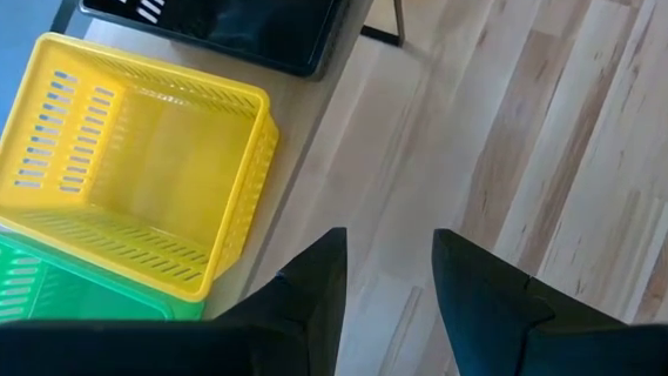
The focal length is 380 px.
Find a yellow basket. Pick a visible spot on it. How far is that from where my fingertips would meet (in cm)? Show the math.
Where the fingertips would meet: pixel (397, 247), depth ≈ 11.0 cm
Yellow basket: pixel (128, 172), depth ≈ 27.6 cm
Ahead = object depth - fingertip depth = 27.6 - 11.0 = 16.6 cm
Right of the fingertips ≈ -18.1 cm
Down from the fingertips ≈ -2.5 cm
Total distance = sqrt(ahead^2 + right^2 + down^2) = sqrt(16.6^2 + (-18.1)^2 + (-2.5)^2) = 24.7 cm
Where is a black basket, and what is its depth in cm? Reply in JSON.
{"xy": [258, 13], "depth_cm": 27.4}
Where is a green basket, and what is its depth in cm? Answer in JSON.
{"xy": [42, 284], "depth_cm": 27.4}
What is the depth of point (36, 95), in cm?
23.4
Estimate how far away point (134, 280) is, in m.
0.22
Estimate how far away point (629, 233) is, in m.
0.35
